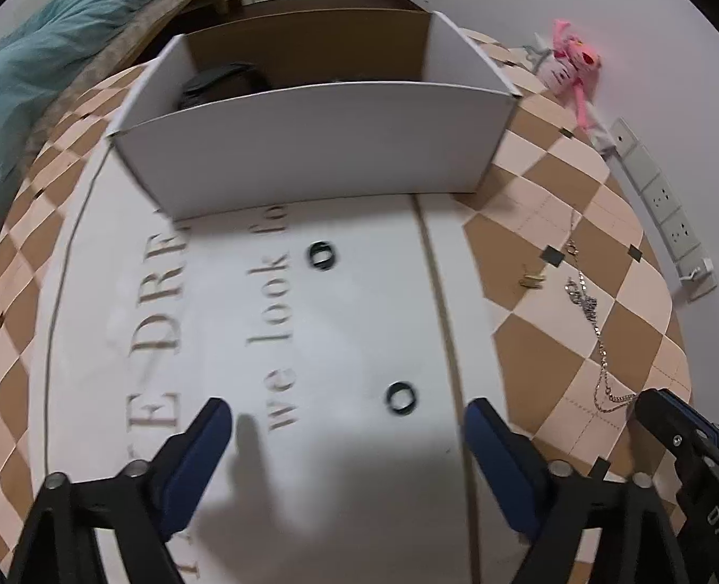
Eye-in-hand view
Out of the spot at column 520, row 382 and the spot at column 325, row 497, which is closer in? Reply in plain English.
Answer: The spot at column 325, row 497 is closer to the camera.
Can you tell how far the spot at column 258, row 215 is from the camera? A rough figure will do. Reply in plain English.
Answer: 165 mm.
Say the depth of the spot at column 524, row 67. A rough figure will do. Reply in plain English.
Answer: Close to 267 mm.
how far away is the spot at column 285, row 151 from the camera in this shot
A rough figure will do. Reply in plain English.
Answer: Around 134 mm.
